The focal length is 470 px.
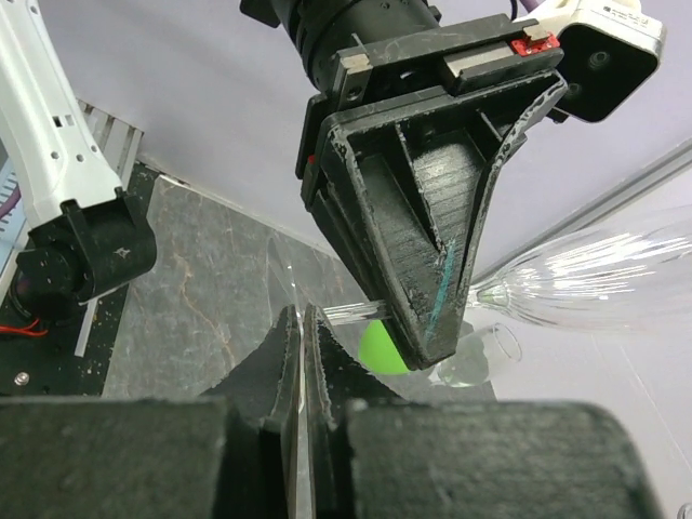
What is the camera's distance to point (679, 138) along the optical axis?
0.79 meters

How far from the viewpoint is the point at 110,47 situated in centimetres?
55.2

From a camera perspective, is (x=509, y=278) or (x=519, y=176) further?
(x=519, y=176)

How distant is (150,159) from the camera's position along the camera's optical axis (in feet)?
2.20

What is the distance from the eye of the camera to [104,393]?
41.7 centimetres

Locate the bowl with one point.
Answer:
(629,270)

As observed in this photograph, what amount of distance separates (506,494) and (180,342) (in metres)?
0.52

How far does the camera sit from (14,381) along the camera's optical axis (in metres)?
0.36

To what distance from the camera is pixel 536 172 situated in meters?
0.81

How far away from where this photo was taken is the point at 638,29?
203 millimetres

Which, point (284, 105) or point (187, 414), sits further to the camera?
point (284, 105)

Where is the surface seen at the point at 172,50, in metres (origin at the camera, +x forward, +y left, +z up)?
(0.566, 0.218, 0.262)

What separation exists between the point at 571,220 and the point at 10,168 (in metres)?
0.89

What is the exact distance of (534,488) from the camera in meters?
0.03

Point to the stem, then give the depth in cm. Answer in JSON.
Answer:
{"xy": [355, 314], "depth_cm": 16.2}

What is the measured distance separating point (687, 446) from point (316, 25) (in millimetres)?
775

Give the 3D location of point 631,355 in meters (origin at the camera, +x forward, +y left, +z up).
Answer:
(0.773, -0.450, -0.152)

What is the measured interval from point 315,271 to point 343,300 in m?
0.06

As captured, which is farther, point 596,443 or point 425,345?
point 425,345
